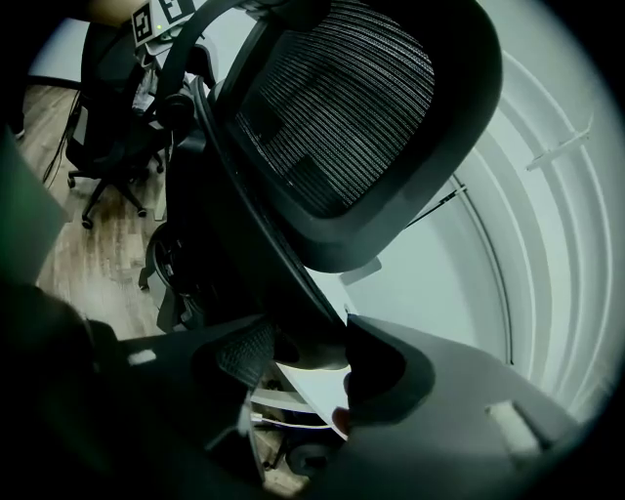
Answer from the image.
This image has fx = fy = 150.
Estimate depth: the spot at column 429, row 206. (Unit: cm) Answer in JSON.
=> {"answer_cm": 81.9}
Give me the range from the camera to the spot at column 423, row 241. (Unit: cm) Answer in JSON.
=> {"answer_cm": 84.3}
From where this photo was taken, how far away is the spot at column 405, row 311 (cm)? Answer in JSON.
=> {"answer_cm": 90.0}
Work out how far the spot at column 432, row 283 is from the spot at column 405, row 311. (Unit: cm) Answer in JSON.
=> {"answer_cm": 26.4}
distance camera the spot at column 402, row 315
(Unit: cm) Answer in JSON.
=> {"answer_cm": 90.7}
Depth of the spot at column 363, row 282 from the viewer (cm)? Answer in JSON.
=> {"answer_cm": 90.7}
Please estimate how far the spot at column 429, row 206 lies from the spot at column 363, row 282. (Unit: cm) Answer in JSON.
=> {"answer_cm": 67.8}
